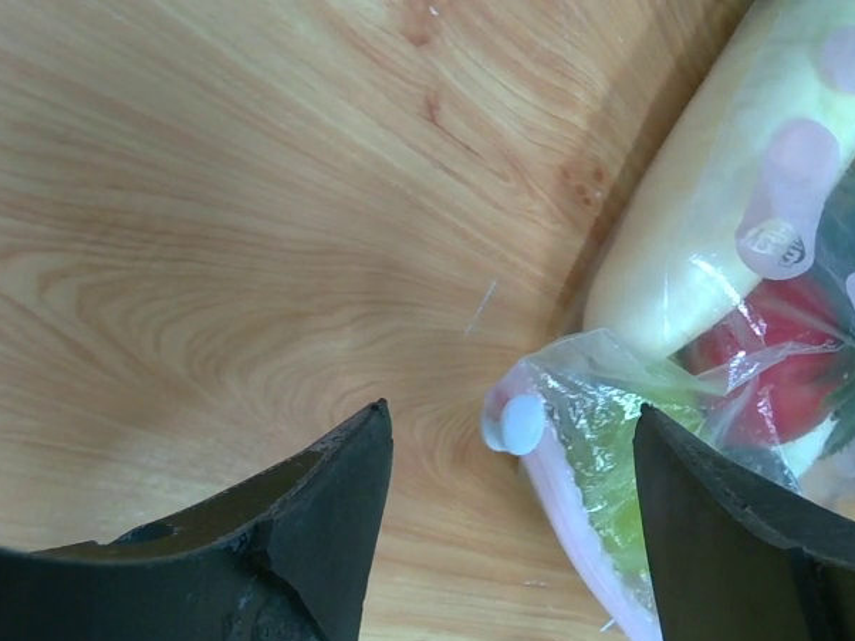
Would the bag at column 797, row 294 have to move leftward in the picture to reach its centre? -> yes
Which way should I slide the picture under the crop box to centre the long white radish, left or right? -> left
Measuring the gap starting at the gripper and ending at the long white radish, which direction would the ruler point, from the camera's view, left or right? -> right
